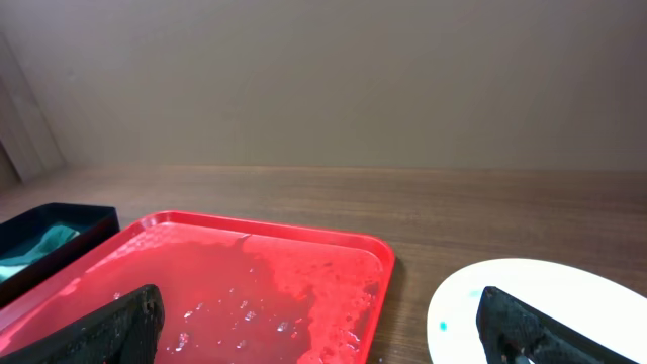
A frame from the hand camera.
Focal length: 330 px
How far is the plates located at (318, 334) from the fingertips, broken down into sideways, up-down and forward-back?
Left 0.1 inches, then down 7.2 inches, then forward 5.6 inches
